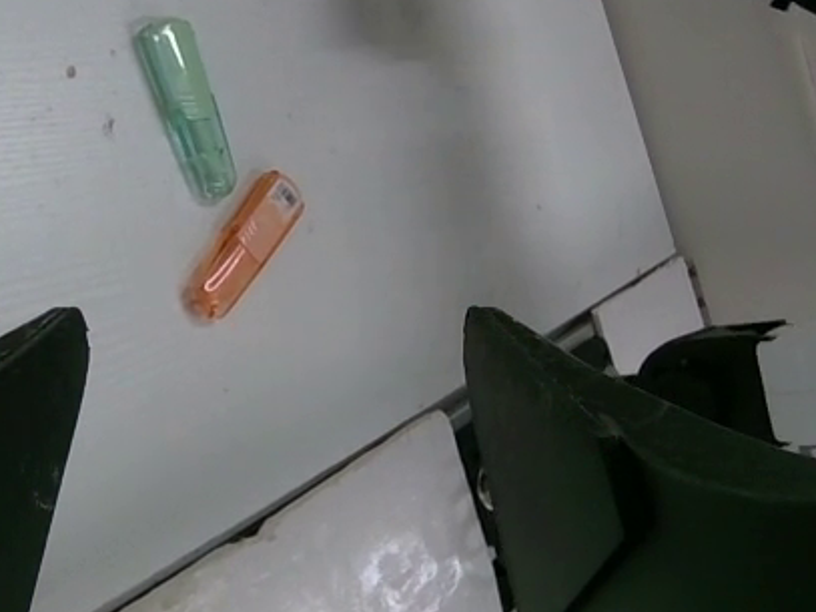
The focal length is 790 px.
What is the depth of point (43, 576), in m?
0.282
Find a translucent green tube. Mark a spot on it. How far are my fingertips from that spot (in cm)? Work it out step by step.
Where the fingertips would meet: pixel (269, 323), depth ≈ 14.9 cm
Translucent green tube: pixel (167, 41), depth ≈ 35.7 cm
Forward = object depth − fingertip depth = 35.7 − 14.9 = 20.8 cm
Right of the fingertips ≈ -5.5 cm
Down from the fingertips ≈ -10.6 cm
Total distance = √(forward² + right² + down²) = √(20.8² + (-5.5)² + (-10.6)²) = 24.0 cm
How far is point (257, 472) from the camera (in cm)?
35.5
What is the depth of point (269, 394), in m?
0.368
